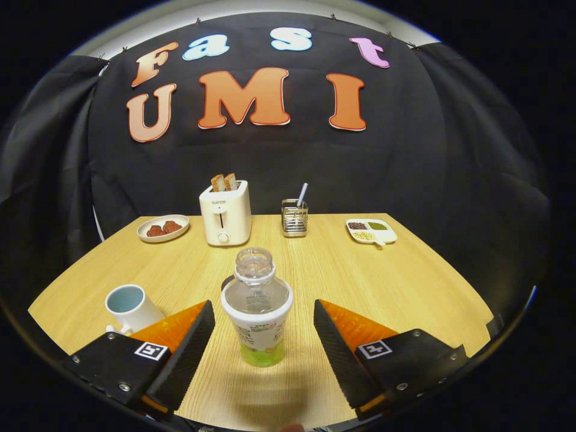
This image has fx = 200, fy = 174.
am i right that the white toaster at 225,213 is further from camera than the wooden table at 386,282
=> Yes
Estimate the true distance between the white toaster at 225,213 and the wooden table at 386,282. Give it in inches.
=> roughly 16.3 in
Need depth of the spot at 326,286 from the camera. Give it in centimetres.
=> Depth: 36.2 cm.
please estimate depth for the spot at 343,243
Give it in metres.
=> It's roughly 0.517 m from the lens.
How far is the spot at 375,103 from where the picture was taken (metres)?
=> The spot at 375,103 sits about 0.604 m away.
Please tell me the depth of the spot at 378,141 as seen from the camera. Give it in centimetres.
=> Depth: 66.4 cm.
